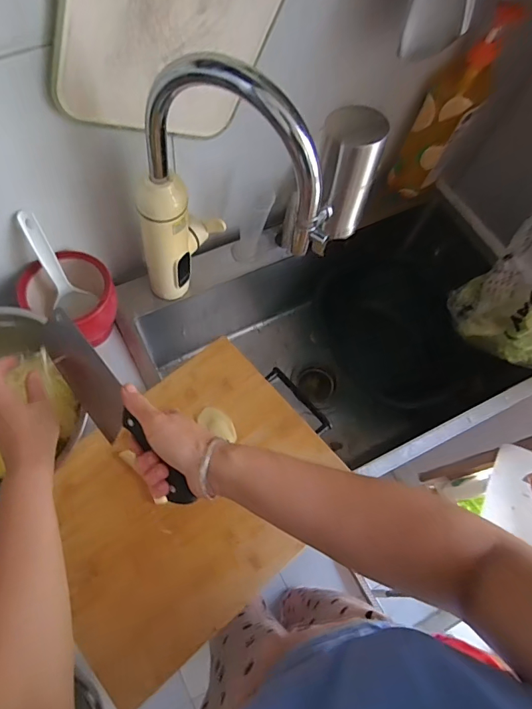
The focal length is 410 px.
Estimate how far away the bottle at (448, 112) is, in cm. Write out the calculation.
Opposite edges: (516, 3), (393, 192)
Physical size: about 36.3 cm
Apparent size = sqrt((516 - 393)^2 + (192 - 3)^2) = 225 px
Distance = focal length * physical size / apparent size = 410 * 36.3 / 225 = 66.1 cm
